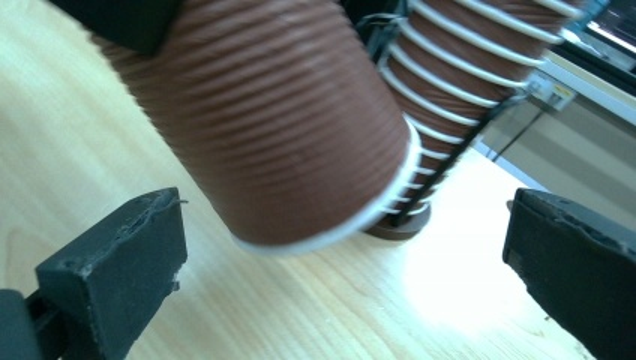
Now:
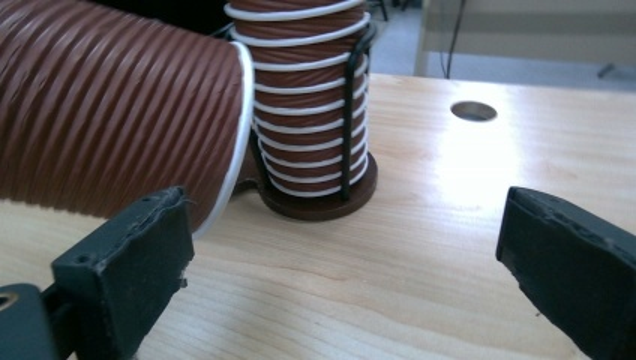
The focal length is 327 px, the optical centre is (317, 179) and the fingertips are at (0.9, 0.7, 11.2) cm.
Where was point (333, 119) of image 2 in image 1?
[440, 150]
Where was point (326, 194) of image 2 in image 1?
[388, 212]
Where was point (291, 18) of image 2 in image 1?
[476, 44]
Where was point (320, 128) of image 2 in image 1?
[424, 151]
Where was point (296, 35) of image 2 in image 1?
[466, 58]
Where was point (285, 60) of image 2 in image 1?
[440, 75]
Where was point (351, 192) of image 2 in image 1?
[404, 222]
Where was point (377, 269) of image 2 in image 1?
[393, 300]
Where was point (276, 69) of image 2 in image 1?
[426, 78]
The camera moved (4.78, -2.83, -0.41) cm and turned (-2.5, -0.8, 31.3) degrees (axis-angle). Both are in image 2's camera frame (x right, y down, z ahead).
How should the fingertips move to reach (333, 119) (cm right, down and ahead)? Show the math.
In image 1: (440, 150)
Lens distortion: small
Without the rotation = (440, 150) rotated by (2.5, 0.8, -31.3) degrees = (409, 74)
Disparity in x = 409 - 333 = 76 px
Pixels from centre = 409 - 317 = 92 px
Depth = (focal length · move right - pixels from centre · move ahead) / disparity = (327 · 4.78 - 92 · (-0.41)) / 76 = (1563.06 - (-37.72)) / 76 = 1600.78 / 76 = 21.1 cm
Right of the camera = (x - centre x) · depth / focal length = (333 - 317) · 21.1 / 327 = 1.0 cm
Down from the camera = (y - centre y) · depth / focal length = (119 - 179) · 21.1 / 327 = -3.9 cm
Offset = (right, down, depth) - fingertips = (1.0, -3.9, 21.1) - (0.9, 0.7, 11.2) = (0.1, -4.6, 9.9) cm
If I closed now, would that point be between the fingertips? no
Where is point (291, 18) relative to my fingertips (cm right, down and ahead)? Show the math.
In image 1: (476, 44)
Lens distortion: small
Without the rotation = (476, 44) rotated by (2.5, 0.8, -31.3) degrees = (385, -40)
Disparity in x = 385 - 291 = 94 px
Pixels from centre = 385 - 317 = 68 px
Depth = (focal length · move right - pixels from centre · move ahead) / disparity = (327 · 4.78 - 68 · (-0.41)) / 94 = (1563.06 - (-27.88)) / 94 = 1590.94 / 94 = 16.9 cm
Right of the camera = (x - centre x) · depth / focal length = (291 - 317) · 16.9 / 327 = -1.3 cm
Down from the camera = (y - centre y) · depth / focal length = (18 - 179) · 16.9 / 327 = -8.3 cm
Offset = (right, down, depth) - fingertips = (-1.3, -8.3, 16.9) - (0.9, 0.7, 11.2) = (-2.2, -9.0, 5.7) cm
If I closed now, would that point be between the fingertips? no
